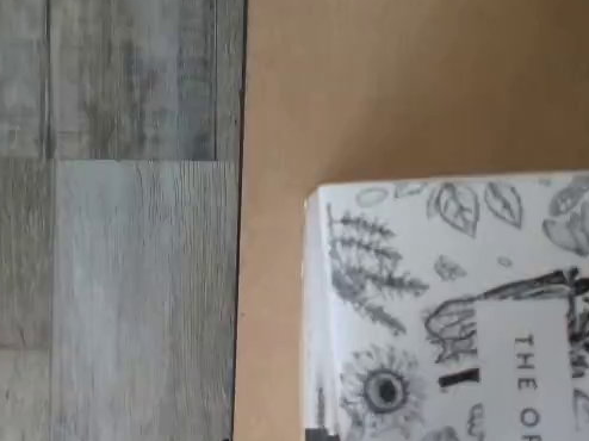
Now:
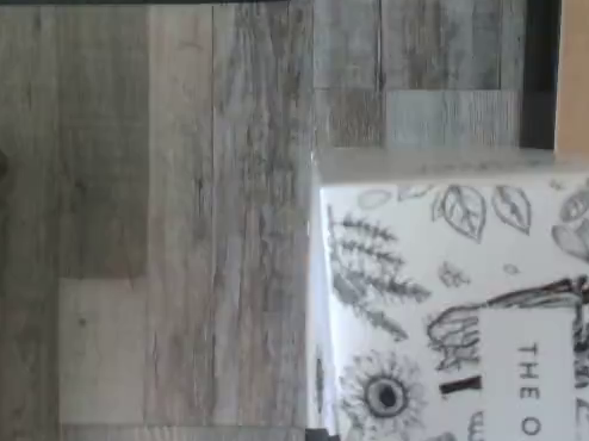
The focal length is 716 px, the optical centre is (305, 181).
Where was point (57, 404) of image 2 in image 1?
out of view
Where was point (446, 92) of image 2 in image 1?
[141, 163]
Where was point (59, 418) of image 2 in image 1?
out of view
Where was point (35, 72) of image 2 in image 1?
out of view
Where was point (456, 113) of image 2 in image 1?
[155, 193]
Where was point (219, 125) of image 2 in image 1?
out of view
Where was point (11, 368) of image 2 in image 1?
out of view
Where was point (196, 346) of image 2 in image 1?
out of view
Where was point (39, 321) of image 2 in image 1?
out of view
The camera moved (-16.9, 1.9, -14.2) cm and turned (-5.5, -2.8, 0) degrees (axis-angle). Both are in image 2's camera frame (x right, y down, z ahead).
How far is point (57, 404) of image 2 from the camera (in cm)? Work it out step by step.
Same point in image 1: out of view, so can't triangulate
Depth by eye: about 52.8 cm
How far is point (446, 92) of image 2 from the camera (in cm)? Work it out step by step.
Same point in image 1: (141, 163)
Lens distortion: small
Without the rotation = (141, 163) rotated by (5.5, 2.8, 0) degrees = (176, 94)
Disparity in x = 176 - 446 = -270 px
Pixels from centre = 176 - 305 = -129 px
Depth = (focal length * move right - pixels from centre * move ahead) / disparity = (716 * (-16.9) - (-129) * (-14.2)) / (-270) = (-12100.4 - 1831.8) / (-270) = -13932.2 / (-270) = 51.6 cm
